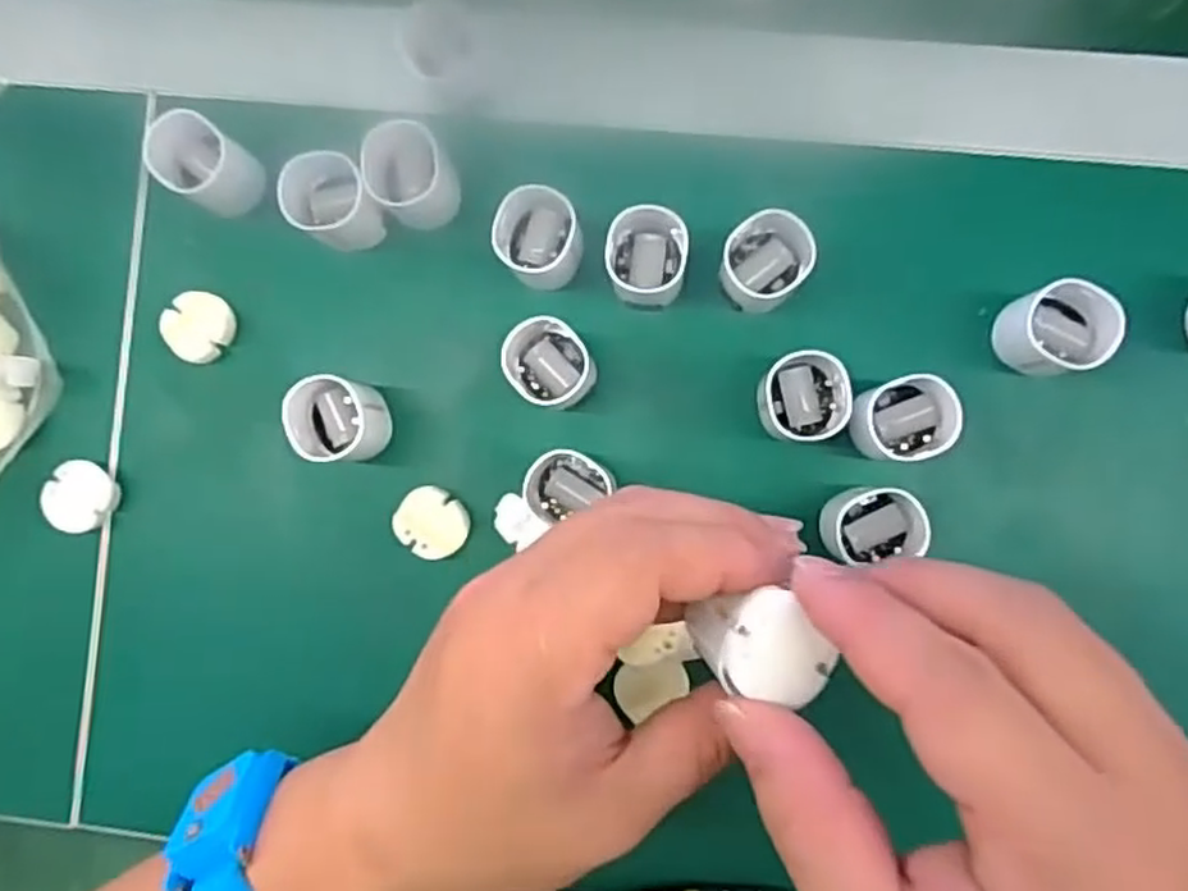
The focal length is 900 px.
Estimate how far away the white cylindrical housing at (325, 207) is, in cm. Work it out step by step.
Edge pixels: (279, 208), (381, 208)
Real size ≈ 3.8 cm
Size in pixels = 381 − 279 = 102 px
Distance = focal length × real size / size in pixels = 900 × 3.8 / 102 = 33.5 cm
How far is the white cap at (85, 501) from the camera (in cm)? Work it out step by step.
Edge pixels: (39, 495), (121, 495)
Real size ≈ 3.3 cm
Size in pixels = 121 − 39 = 82 px
Distance = focal length × real size / size in pixels = 900 × 3.3 / 82 = 36.2 cm
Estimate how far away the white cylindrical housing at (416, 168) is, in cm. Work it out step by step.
Edge pixels: (409, 119), (409, 227)
Real size ≈ 4.0 cm
Size in pixels = 227 − 119 = 108 px
Distance = focal length × real size / size in pixels = 900 × 4.0 / 108 = 33.3 cm
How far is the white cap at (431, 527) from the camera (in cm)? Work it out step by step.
Edge pixels: (400, 501), (462, 547)
Real size ≈ 3.0 cm
Size in pixels = √((462 − 400)² + (547 − 501)²) = 77 px
Distance = focal length × real size / size in pixels = 900 × 3.0 / 77 = 35.1 cm
